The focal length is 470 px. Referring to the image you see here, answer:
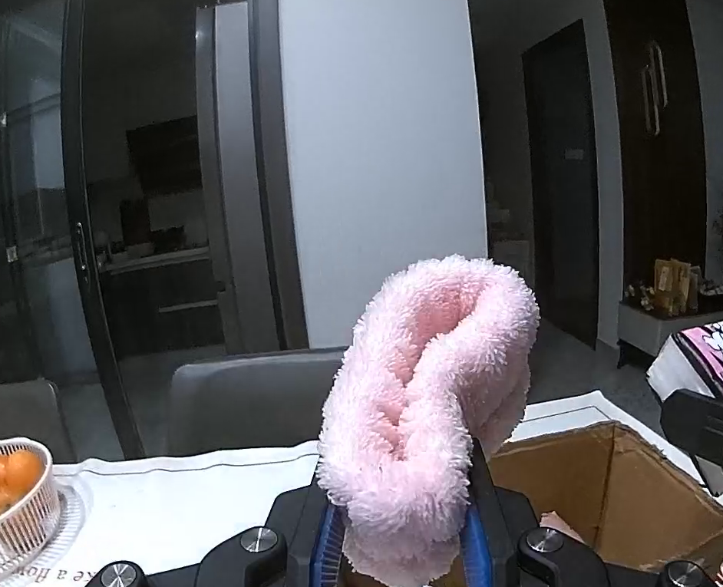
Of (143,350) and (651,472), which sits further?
(143,350)

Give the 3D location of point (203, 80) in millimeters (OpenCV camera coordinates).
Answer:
(-568, -759, 1488)

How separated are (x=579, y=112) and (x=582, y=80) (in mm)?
214

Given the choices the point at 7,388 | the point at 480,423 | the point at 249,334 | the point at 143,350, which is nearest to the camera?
the point at 480,423

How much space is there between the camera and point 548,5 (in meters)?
2.550

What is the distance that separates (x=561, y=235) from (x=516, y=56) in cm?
148.3

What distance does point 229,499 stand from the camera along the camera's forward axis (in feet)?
1.678

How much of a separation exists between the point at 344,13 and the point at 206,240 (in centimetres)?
246.2

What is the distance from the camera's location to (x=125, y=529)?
1.481 feet

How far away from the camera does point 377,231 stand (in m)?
1.391

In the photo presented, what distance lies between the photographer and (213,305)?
10.731 feet

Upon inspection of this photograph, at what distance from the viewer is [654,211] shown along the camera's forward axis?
87.25 inches

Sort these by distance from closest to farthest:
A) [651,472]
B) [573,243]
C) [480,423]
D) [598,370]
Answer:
[480,423], [651,472], [598,370], [573,243]

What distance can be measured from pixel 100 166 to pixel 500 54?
323.8cm

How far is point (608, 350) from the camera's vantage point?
99.73 inches

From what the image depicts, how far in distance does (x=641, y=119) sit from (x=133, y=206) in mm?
3507

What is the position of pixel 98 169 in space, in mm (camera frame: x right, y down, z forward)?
(-2055, -991, 3193)

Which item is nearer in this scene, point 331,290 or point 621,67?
point 331,290

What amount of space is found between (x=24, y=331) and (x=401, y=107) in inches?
60.61

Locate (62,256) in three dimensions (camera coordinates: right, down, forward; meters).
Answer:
(-1.050, -0.149, 1.416)

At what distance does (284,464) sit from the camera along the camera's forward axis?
1.902 ft

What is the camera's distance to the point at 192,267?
3241 millimetres
